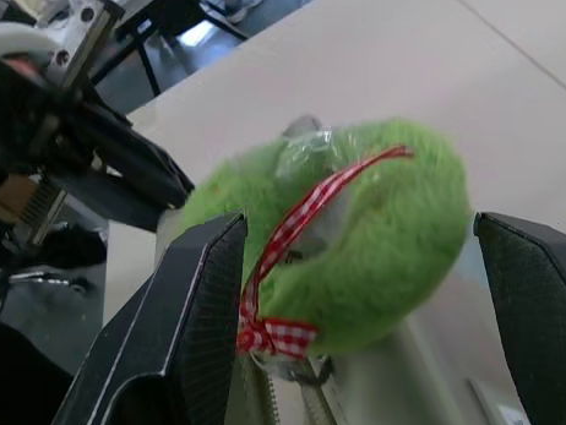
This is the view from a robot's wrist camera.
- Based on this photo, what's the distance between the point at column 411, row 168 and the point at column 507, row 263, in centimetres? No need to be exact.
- 3 centimetres
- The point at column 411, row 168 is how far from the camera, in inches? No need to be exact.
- I'd say 4 inches.
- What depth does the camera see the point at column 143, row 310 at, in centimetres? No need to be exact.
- That's 7 centimetres.
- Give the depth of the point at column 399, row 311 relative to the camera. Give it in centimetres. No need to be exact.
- Its depth is about 10 centimetres.
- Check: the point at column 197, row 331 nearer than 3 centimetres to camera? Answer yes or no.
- No
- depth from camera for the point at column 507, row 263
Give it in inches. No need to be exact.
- About 4 inches.
